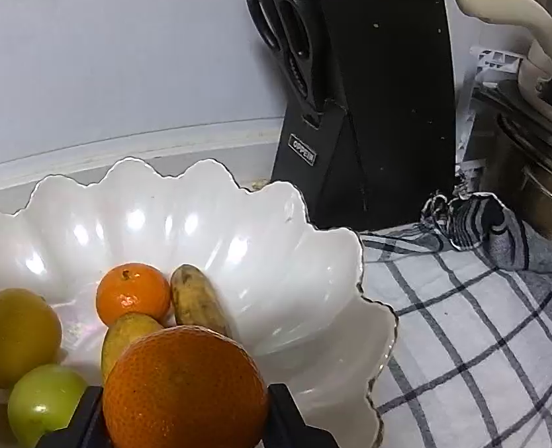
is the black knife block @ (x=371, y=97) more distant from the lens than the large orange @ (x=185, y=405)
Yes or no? yes
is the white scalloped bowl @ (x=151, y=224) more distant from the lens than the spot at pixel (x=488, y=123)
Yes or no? no
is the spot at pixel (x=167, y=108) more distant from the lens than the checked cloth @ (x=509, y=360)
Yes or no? yes
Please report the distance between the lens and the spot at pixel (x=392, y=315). 18.8 centimetres
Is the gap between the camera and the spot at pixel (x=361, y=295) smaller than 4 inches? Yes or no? no
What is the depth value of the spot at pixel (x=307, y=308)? 24.5 centimetres
